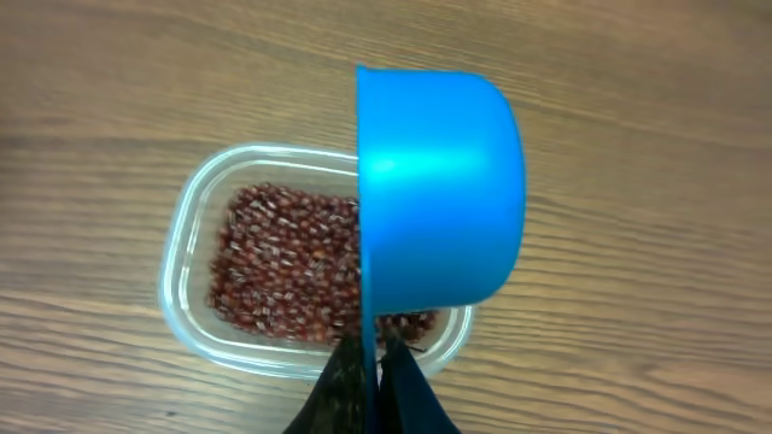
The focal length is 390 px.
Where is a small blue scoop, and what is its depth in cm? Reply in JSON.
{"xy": [440, 151], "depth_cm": 10.0}
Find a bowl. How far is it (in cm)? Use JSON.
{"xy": [317, 170], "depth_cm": 22.2}
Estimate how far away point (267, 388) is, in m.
0.246
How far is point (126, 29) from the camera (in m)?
0.293
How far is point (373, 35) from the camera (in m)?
0.330
